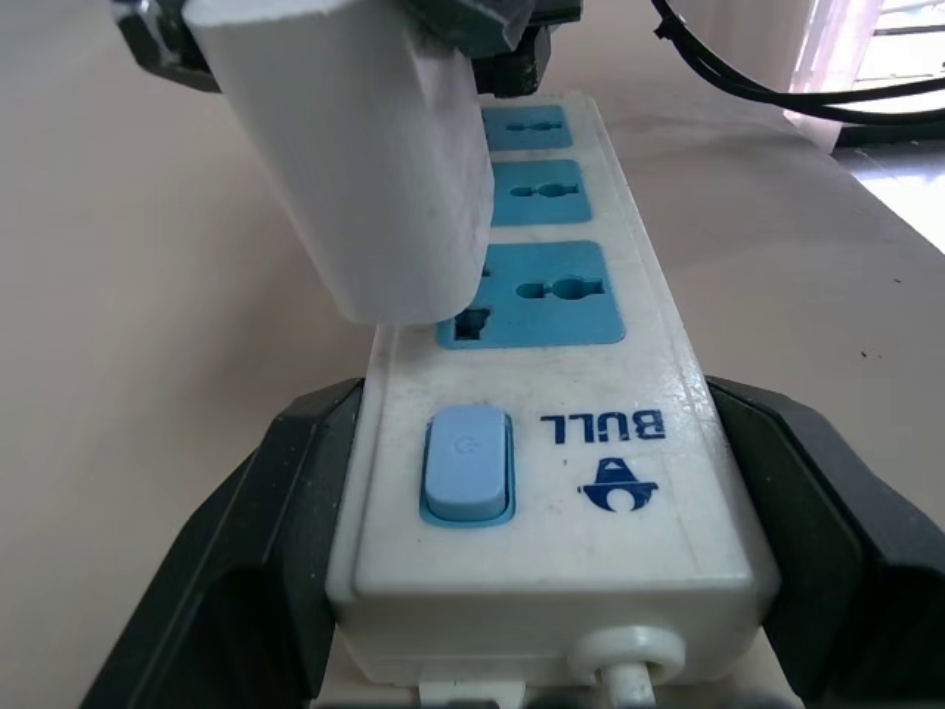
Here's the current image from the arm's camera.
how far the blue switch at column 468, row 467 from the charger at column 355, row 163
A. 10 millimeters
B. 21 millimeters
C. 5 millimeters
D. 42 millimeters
D
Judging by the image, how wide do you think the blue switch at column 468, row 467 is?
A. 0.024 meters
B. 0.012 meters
B
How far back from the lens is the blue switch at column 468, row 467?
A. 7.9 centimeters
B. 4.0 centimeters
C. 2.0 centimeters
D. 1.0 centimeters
A
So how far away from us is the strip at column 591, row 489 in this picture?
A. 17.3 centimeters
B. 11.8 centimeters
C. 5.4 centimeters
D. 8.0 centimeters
D
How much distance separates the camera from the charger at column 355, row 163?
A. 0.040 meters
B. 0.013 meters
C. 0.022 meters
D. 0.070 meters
D
